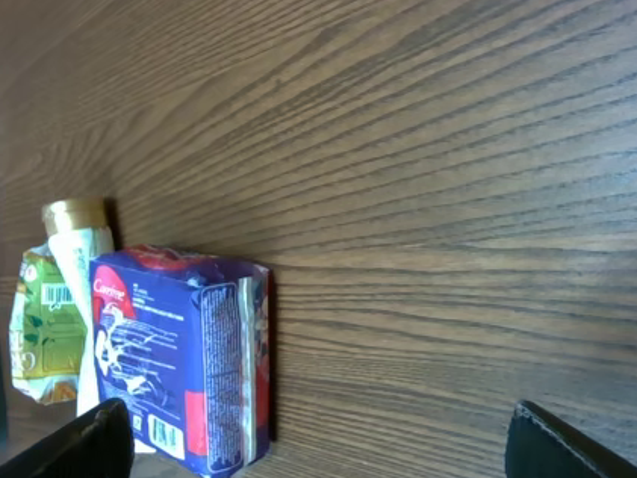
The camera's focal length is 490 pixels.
the point at column 586, row 421 camera distance:
19.8 cm
the point at column 574, row 114 depth (from camera):
19.4 cm
foreground pick, the point at column 161, row 167 vs the point at column 400, row 266:
the point at column 400, row 266
the point at column 574, row 114–the point at column 336, row 266 distance:
13.5 cm
distance between the point at column 161, row 167 and the point at column 400, row 266:
20.9 cm
shallower of the point at column 170, row 132 and the point at column 173, row 445:
the point at column 173, row 445
the point at column 173, row 445 ↔ the point at column 586, row 421 distance:
21.5 cm
